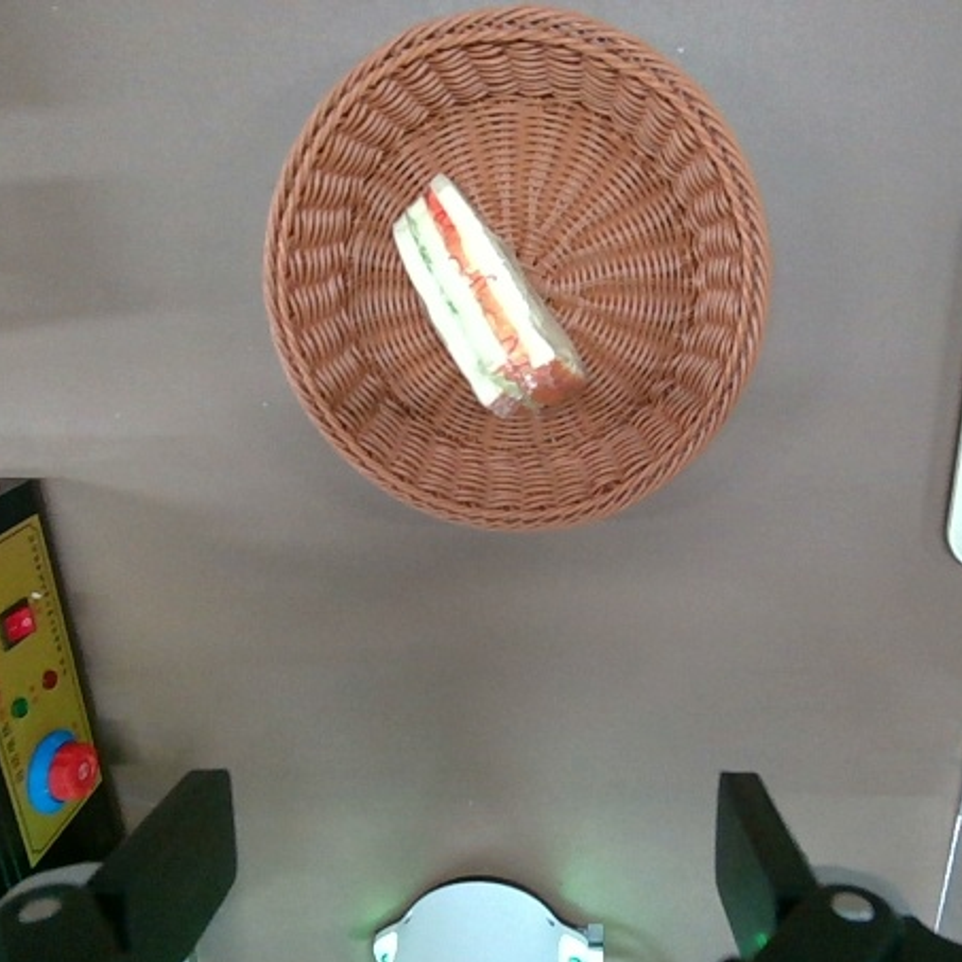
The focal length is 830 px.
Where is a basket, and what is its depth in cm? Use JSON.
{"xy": [576, 139], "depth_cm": 48.7}
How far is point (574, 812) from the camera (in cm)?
67.8
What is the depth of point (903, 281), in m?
0.52
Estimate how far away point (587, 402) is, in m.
0.54
